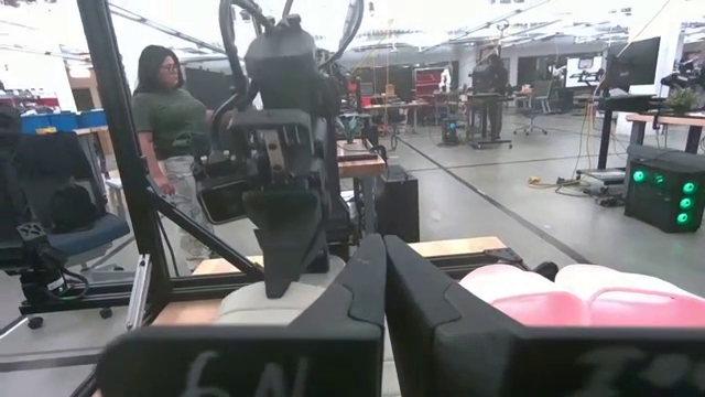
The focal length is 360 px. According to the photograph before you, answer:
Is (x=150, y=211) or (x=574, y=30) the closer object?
(x=150, y=211)

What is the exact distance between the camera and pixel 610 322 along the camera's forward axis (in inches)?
11.48

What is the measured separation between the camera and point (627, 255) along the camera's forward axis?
2360mm

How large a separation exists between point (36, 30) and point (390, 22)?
13.685 feet

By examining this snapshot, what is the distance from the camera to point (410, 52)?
5062 mm

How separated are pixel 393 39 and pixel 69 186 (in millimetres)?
4190

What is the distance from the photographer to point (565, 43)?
493.5 cm

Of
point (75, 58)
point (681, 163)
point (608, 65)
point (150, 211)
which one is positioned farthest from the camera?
point (75, 58)

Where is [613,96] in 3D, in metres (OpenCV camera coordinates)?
(2.381, -0.900, 3.243)

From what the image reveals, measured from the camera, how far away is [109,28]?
0.60 metres

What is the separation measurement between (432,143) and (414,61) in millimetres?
1252

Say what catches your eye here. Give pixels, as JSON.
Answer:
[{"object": "person", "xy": [169, 105]}]

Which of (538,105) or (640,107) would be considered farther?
(538,105)

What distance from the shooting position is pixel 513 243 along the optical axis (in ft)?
8.76

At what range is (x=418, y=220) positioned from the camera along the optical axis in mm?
2630

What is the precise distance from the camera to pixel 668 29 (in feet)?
9.82

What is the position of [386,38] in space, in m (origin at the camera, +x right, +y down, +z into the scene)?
(0.481, -2.182, 4.974)

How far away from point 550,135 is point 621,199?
263.9 centimetres
